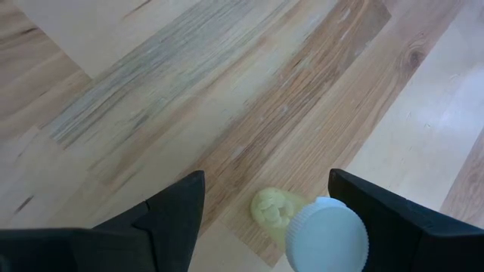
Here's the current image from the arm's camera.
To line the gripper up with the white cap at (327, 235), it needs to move 0.5 inches right.
